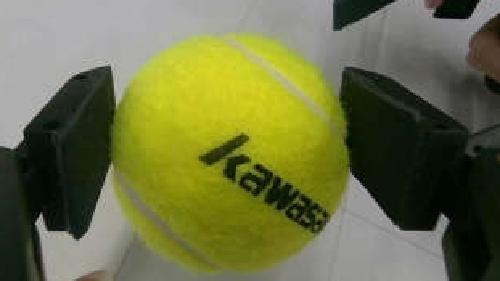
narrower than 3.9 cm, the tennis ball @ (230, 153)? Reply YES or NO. NO
